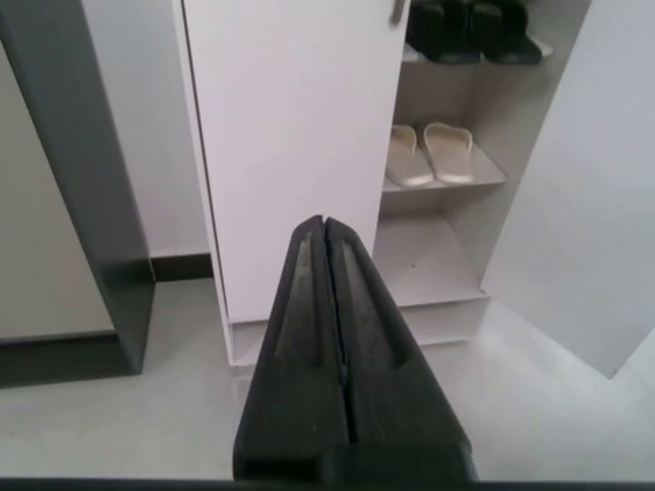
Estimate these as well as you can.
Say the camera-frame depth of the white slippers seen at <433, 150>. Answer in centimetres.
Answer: About 79.2 centimetres.
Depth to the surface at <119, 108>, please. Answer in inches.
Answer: About 30.4 inches.
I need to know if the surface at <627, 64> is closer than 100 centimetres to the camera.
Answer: Yes.
